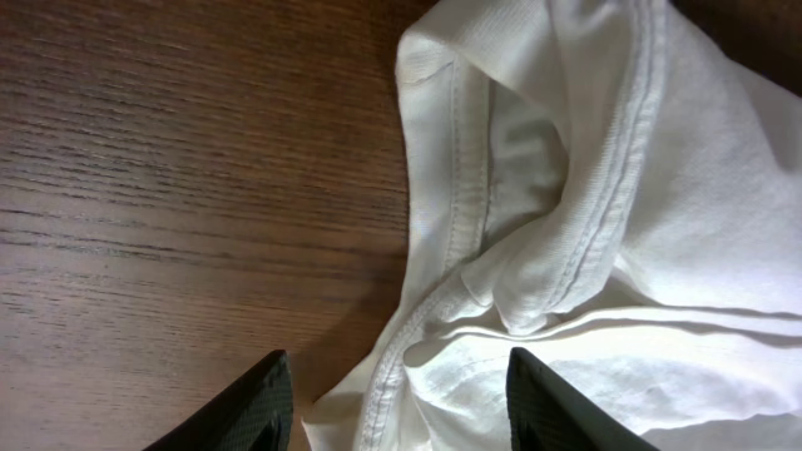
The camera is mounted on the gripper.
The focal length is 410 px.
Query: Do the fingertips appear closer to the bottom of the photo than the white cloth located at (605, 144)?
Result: yes
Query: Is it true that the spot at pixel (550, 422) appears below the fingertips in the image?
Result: yes
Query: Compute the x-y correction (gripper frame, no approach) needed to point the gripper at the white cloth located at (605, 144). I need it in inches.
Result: right 1.7; up 2.0
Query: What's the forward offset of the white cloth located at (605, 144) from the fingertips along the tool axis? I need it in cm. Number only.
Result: 1.1
